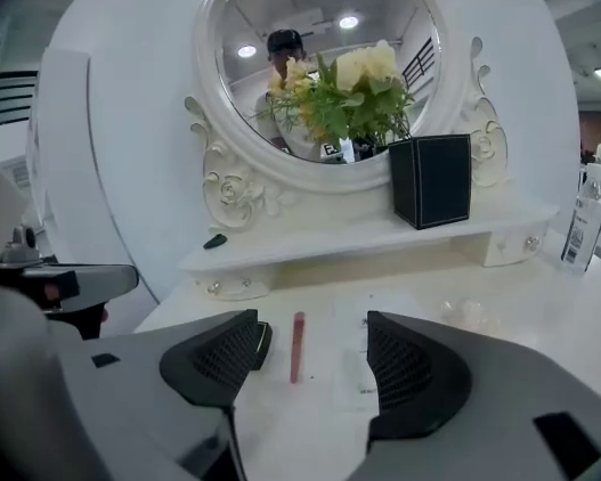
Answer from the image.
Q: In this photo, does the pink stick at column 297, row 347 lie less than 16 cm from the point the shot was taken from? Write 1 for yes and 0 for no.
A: 0
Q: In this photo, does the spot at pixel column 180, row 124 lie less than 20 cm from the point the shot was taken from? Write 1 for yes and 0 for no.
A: 0
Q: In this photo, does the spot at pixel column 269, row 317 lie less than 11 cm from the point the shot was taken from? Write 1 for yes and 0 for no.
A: 0
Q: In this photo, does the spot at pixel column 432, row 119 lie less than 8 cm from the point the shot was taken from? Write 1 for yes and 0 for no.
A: 0
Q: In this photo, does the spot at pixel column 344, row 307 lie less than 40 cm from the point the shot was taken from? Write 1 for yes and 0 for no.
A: 1
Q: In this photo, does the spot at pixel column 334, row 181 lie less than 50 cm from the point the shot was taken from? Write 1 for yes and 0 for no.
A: 1
